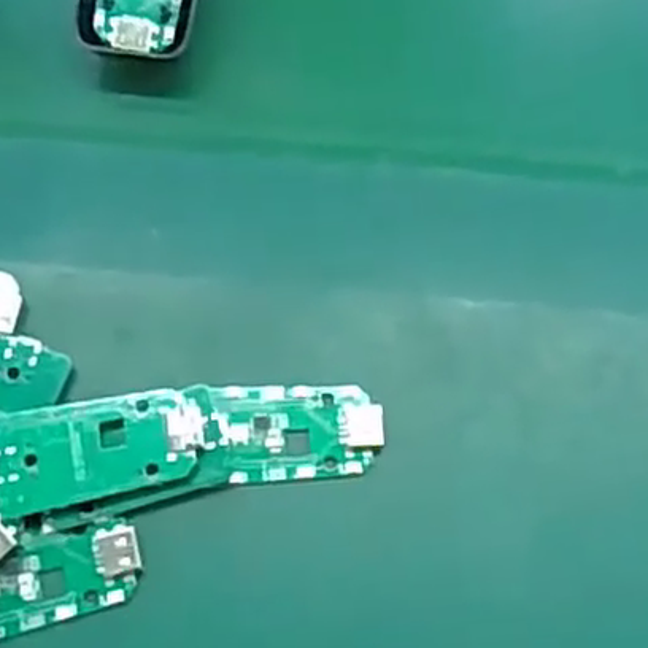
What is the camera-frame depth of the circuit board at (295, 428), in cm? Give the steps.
Edges: (203, 435), (384, 434)
True size parallel to the image plane: about 5.8 cm
Apparent size = sqrt((384 - 203)^2 + (435 - 434)^2) = 181 px
Focal length: about 1060 px
Depth = focal length * true size / apparent size = 1060 * 5.8 / 181 = 34.0 cm
